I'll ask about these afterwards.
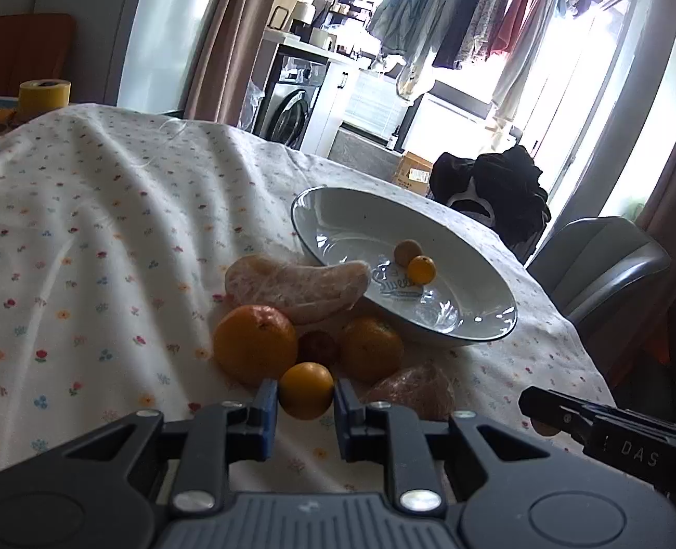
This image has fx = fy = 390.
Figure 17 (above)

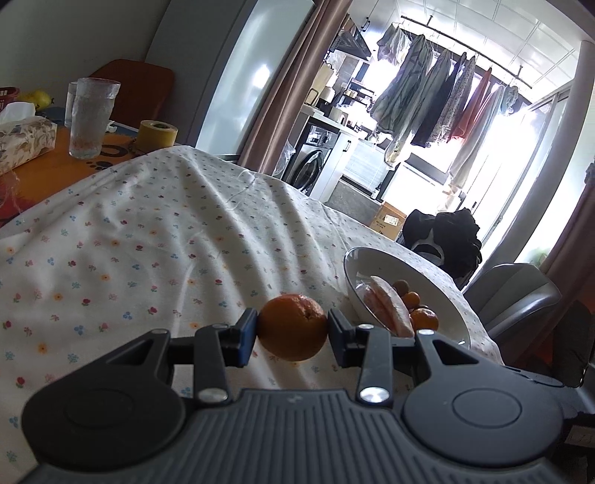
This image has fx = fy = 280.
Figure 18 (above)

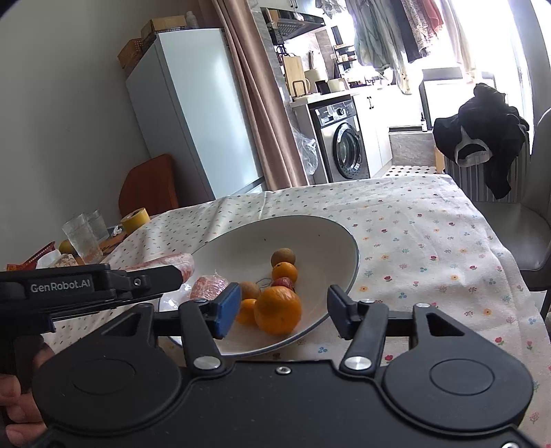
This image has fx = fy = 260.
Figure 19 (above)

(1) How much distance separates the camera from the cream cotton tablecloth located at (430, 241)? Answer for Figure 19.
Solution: About 25.0 cm.
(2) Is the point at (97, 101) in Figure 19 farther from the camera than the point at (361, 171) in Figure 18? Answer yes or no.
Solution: No.
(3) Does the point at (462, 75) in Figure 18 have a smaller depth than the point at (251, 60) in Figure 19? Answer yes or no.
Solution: No.
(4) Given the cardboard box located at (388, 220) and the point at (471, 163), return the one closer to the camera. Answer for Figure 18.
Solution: The point at (471, 163).
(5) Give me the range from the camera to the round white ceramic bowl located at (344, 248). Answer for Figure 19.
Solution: About 23.9 cm.
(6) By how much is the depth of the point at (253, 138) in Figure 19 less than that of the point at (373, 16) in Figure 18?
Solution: 28.1 cm.
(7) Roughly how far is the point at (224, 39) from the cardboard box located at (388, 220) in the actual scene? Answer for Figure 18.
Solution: About 208.3 cm.
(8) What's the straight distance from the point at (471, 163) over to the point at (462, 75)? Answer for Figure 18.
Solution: About 71.9 cm.
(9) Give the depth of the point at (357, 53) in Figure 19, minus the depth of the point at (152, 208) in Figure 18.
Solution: 130.4 cm.
